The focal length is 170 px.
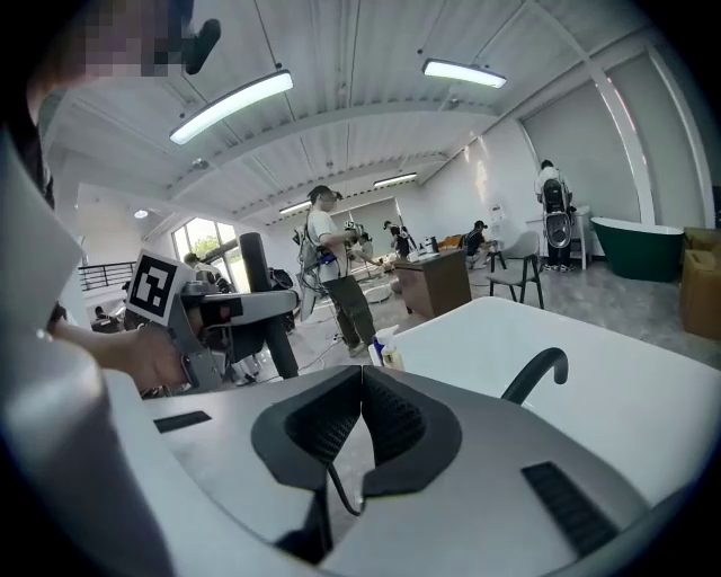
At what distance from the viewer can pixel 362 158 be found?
127.23 inches

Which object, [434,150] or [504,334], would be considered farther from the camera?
[434,150]

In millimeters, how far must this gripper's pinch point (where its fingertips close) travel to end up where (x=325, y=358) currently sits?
2048

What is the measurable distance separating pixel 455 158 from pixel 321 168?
3.417 meters

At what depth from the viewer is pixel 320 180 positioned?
3.644m

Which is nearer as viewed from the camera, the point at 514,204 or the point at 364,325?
the point at 364,325

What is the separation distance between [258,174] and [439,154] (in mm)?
4325

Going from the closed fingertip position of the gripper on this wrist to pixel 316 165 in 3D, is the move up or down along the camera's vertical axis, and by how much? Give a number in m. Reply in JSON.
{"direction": "up", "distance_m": 2.438}

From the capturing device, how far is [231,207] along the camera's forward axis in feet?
10.767

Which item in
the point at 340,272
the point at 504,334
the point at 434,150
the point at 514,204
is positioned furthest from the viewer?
the point at 434,150

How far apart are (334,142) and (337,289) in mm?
2639

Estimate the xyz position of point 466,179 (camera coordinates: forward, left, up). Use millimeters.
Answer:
(3512, -2646, 2608)

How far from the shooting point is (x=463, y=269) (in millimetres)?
1538

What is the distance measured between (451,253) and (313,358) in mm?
1958

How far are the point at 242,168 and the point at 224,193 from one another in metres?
0.847

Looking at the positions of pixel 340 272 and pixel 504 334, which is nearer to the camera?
pixel 504 334

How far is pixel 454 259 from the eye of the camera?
59.40 inches

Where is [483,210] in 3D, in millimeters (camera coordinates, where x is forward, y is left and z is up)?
(3387, -2911, 1752)

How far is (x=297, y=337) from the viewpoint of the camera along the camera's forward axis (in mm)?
2879

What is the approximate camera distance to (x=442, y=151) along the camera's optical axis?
353.6 centimetres

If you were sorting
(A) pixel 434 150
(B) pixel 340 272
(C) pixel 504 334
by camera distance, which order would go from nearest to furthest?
(C) pixel 504 334
(B) pixel 340 272
(A) pixel 434 150

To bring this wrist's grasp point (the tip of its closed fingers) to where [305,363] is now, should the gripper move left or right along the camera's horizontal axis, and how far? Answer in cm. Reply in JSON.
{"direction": "left", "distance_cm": 67.1}

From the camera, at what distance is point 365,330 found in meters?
1.564

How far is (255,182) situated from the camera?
2751 millimetres

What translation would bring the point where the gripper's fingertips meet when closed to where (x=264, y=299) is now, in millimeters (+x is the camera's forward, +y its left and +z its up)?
(61, 96, 37)

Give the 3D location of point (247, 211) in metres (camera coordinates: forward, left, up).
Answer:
(3.572, 2.781, 1.777)

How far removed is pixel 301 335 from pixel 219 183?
3.104 meters
